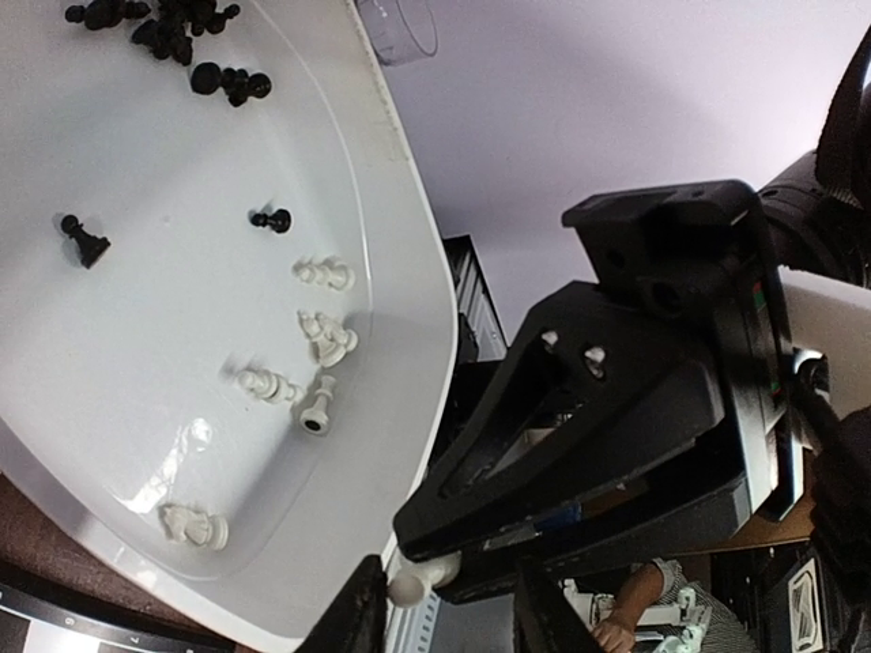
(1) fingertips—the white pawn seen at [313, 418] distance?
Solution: The white pawn seen at [313, 418] is 195 mm away.
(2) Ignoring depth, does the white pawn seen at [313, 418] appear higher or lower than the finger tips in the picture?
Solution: In the picture, the white pawn seen at [313, 418] appears higher than the finger tips.
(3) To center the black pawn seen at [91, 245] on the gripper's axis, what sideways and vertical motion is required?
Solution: To line the gripper up with the black pawn seen at [91, 245] in its own frame, it should move 150 mm left and 61 mm up.
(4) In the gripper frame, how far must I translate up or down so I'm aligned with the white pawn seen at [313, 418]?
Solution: In gripper coordinates, the vertical correction needed to align with the white pawn seen at [313, 418] is 68 mm down.
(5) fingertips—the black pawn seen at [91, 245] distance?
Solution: The black pawn seen at [91, 245] is 184 mm away.
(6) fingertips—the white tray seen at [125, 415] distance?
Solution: The white tray seen at [125, 415] is 162 mm away.
